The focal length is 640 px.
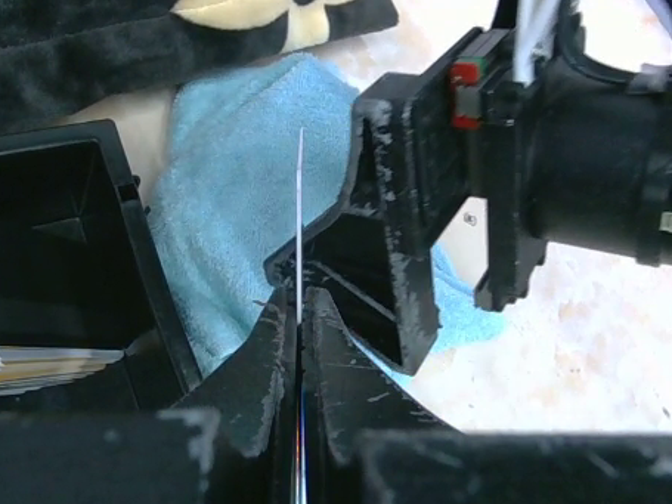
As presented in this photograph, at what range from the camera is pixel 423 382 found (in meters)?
0.37

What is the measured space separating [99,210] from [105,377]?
3.14 inches

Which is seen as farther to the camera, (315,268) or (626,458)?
(315,268)

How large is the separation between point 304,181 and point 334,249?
3.45 inches

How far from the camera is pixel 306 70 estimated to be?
1.033 feet

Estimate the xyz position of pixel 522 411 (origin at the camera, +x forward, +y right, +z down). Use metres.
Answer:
(0.397, 0.112, 0.096)

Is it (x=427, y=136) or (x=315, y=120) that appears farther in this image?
(x=315, y=120)

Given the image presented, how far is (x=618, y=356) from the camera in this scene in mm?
447

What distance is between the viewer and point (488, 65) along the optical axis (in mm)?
183

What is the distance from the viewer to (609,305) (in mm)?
461

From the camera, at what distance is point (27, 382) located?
0.25 m

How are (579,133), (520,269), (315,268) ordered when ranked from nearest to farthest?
(579,133), (520,269), (315,268)

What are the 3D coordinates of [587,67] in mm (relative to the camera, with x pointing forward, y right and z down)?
(202, 79, -58)

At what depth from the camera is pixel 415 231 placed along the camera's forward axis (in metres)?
0.18

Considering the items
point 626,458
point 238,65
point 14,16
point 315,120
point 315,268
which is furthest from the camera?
point 238,65

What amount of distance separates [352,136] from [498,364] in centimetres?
26.5

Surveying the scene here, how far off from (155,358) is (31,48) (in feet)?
0.49

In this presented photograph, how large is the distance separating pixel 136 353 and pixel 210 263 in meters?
0.05

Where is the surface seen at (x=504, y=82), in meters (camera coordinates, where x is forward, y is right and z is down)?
(0.181, 0.047, -0.048)

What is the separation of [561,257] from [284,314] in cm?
37.7

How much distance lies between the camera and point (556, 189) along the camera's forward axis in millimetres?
199

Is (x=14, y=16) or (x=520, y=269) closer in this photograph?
(x=520, y=269)

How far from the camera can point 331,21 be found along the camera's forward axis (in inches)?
15.23
